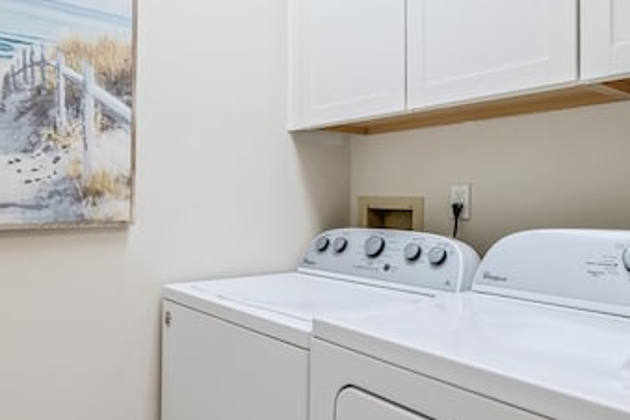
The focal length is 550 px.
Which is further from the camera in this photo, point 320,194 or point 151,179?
point 320,194

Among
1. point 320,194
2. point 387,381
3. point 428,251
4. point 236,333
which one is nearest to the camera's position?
point 387,381

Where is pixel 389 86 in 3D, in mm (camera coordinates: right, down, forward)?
(207, -350, 1556)

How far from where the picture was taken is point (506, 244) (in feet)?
4.48

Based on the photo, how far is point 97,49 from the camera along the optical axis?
1451mm

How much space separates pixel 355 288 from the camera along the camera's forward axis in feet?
5.23

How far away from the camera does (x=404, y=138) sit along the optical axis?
1.92m

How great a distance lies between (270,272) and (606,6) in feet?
4.02

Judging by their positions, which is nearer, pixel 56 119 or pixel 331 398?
pixel 331 398

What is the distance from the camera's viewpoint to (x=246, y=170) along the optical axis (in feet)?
5.91

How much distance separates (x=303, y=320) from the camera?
1.18 meters

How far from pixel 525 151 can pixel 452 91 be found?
1.13 feet

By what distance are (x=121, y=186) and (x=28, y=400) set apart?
59 centimetres

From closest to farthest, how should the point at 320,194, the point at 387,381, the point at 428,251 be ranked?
the point at 387,381
the point at 428,251
the point at 320,194

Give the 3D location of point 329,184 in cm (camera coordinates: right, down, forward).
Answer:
(5, -10, 205)

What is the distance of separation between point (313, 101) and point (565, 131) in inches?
29.8

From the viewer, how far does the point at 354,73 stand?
1.66 m

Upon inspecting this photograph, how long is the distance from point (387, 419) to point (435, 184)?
1.04 m

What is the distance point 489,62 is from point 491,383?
826 millimetres

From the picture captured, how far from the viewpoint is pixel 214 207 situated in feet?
5.69

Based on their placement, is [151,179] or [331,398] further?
[151,179]

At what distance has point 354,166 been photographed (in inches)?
83.0

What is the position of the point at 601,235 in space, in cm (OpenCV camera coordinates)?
(62, 5, 123)
